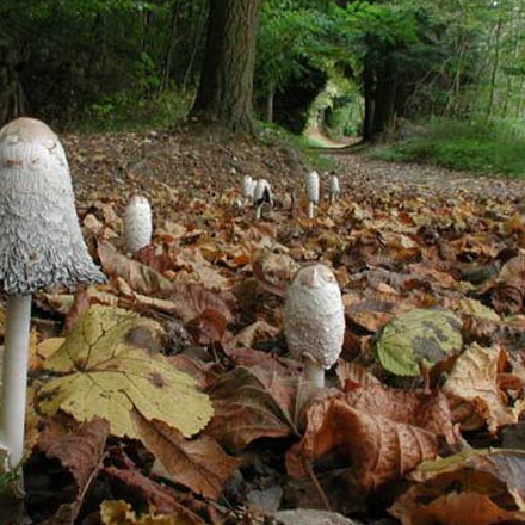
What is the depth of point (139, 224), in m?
0.915
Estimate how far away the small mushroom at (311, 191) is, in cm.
161.9
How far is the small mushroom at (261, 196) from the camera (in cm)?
167.3
